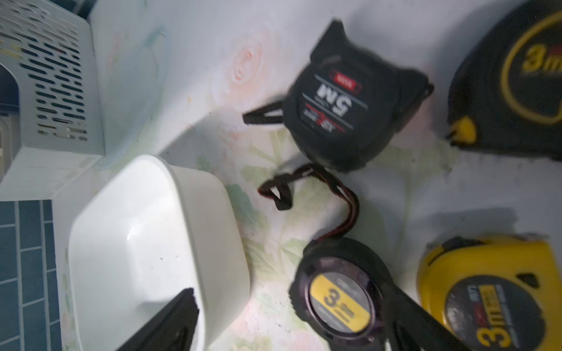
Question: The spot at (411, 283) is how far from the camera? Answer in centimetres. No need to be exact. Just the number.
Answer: 13

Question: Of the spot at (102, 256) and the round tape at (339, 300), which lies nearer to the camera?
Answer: round tape at (339, 300)

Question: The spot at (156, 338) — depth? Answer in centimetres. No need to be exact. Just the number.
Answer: 7

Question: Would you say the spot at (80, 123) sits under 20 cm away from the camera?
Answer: no

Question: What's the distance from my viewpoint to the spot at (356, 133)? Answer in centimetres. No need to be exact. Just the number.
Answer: 10

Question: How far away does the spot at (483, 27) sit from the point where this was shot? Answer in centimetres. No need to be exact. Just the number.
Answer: 11

